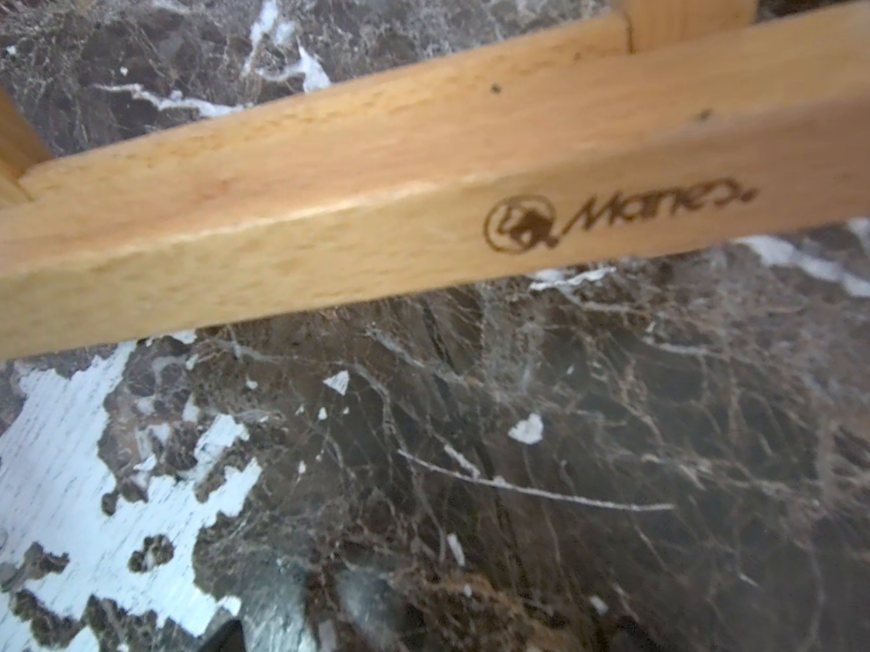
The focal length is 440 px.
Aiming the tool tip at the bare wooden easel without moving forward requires 1.0 inches to the right and 3.4 inches up.
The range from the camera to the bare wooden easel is 2.2 inches.
